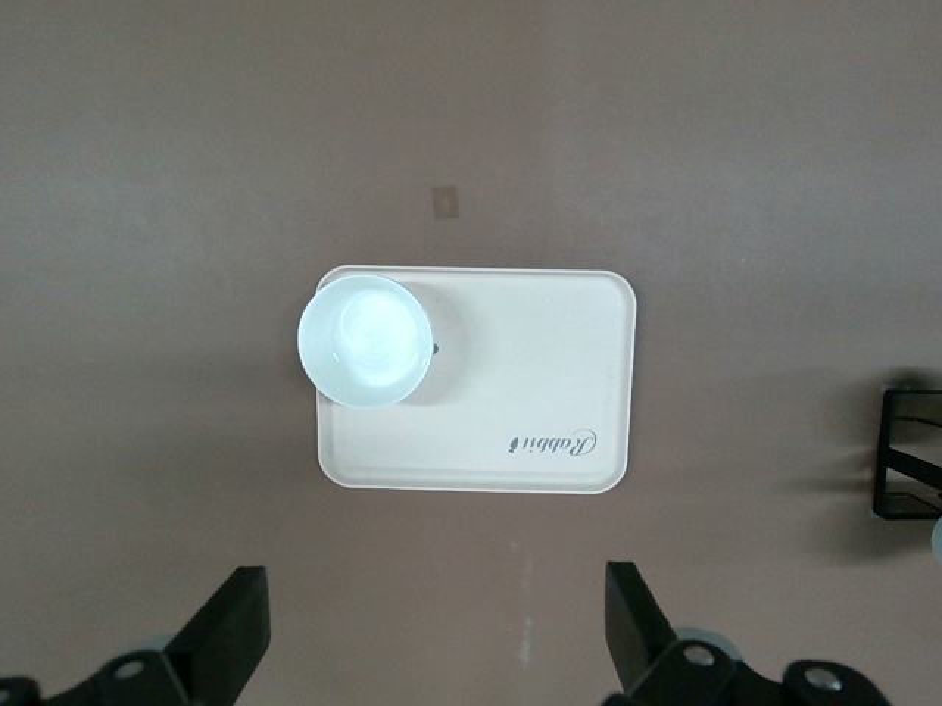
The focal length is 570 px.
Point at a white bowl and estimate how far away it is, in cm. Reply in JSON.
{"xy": [364, 343], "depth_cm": 54.2}
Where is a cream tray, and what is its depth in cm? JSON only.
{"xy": [590, 383], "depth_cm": 55.9}
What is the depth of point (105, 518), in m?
0.590
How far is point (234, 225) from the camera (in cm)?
54.8
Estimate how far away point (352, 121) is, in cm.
53.3
